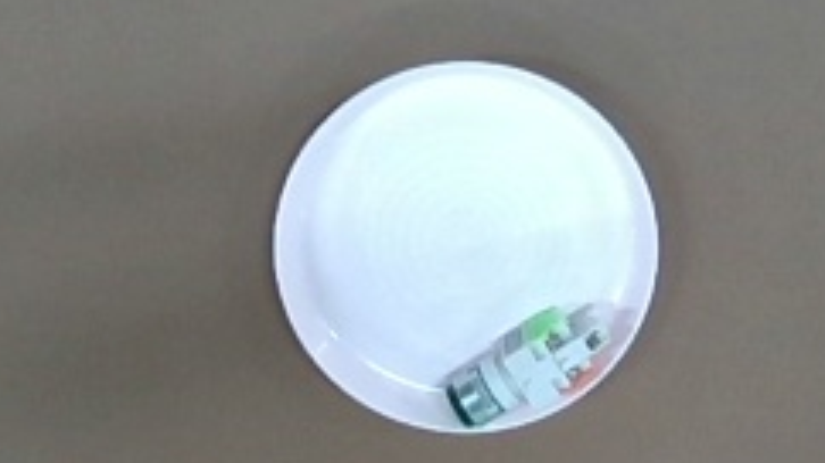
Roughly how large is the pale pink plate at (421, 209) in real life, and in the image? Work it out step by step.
Actual span ≈ 18.6 cm
Opposite edges: (274, 248), (659, 248)
Apparent span = 659 - 274 = 385 px
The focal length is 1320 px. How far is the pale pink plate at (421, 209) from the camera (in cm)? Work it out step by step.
Distance from the camera = focal length · actual span / apparent span = 1320 · 18.6 / 385 = 63.8 cm
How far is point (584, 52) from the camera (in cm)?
63.5
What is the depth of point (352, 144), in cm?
63.5
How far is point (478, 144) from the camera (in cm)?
63.6
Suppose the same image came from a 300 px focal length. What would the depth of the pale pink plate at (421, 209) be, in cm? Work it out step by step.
Distance from the camera = focal length · actual span / apparent span = 300 · 18.6 / 385 = 14.5 cm
